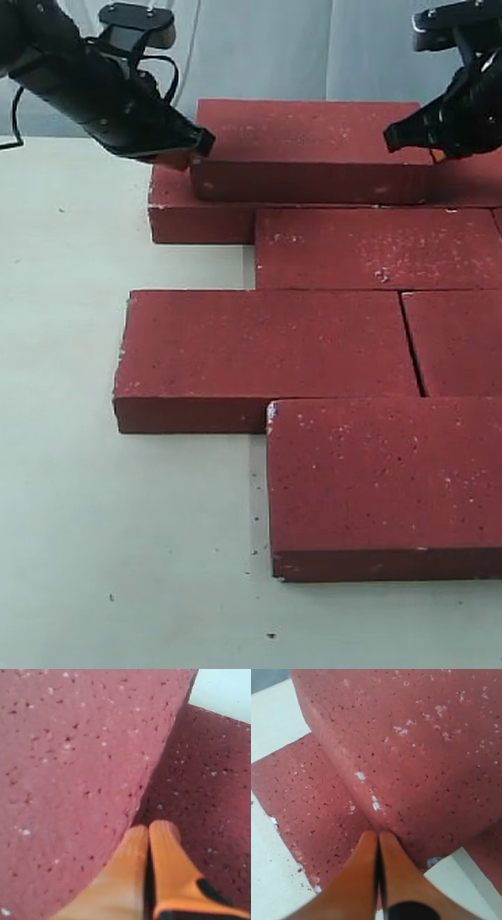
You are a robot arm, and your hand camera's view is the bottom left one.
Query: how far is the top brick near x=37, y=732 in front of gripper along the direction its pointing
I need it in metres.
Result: 0.019 m
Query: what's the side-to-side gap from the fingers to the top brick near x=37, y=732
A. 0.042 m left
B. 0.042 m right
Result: A
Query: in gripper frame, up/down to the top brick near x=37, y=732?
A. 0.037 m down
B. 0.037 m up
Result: B
